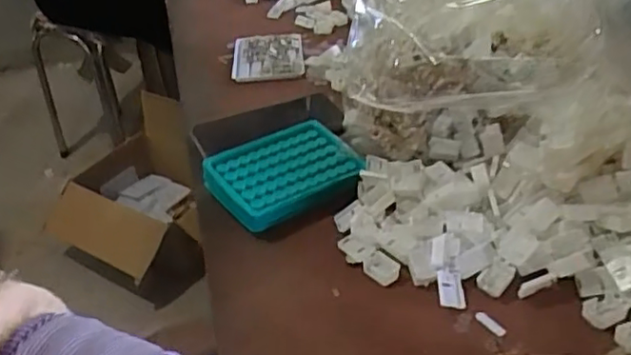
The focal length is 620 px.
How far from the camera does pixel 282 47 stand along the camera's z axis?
876 millimetres

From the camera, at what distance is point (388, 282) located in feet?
1.642

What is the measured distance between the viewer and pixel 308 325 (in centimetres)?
48.3

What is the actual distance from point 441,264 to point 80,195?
1.913 metres

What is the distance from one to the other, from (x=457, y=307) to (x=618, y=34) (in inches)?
10.17

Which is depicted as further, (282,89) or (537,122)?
(282,89)

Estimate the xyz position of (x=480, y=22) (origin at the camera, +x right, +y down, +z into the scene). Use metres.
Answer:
(0.184, -0.175, 0.704)

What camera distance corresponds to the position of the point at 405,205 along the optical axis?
547 millimetres

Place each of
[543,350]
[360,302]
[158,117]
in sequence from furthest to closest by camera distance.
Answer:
[158,117], [360,302], [543,350]

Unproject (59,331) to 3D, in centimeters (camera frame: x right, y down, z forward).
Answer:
(-14.0, 8.4, 33.7)

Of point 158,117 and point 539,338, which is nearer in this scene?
point 539,338

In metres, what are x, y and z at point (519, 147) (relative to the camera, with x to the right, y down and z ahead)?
(0.172, -0.027, 0.543)

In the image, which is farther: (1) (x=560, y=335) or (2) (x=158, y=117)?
(2) (x=158, y=117)

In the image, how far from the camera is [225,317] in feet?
1.603

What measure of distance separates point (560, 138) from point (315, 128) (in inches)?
9.06

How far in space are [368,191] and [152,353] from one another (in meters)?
0.278

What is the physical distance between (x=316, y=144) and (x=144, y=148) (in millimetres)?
1330

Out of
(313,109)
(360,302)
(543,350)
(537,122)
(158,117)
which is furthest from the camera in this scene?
(158,117)

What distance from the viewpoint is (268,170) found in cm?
59.0

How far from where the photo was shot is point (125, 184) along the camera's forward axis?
1875 mm

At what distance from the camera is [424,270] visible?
493 millimetres

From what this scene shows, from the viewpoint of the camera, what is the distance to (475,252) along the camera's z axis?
49.7cm

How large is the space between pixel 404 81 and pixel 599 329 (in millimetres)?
260
